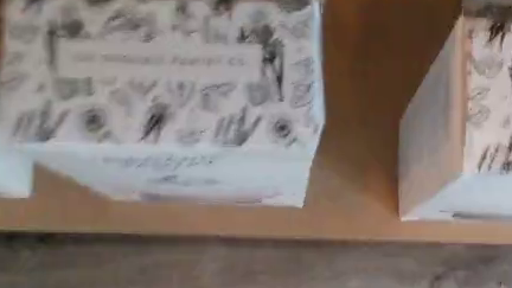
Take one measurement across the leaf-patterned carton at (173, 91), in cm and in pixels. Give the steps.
True span: about 12.2 cm
Endpoints: (0, 85), (323, 97)
Span in pixels = sqrt((323 - 0)^2 + (97 - 85)^2) = 323 px
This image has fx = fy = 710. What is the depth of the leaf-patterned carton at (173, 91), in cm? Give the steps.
Depth = focal length * true span / span in pixels = 710 * 12.2 / 323 = 26.8 cm
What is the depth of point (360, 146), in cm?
45.9
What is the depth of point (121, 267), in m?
0.51
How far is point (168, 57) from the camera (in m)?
0.27
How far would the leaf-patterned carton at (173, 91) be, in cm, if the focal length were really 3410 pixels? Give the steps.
Depth = focal length * true span / span in pixels = 3410 * 12.2 / 323 = 128.8 cm
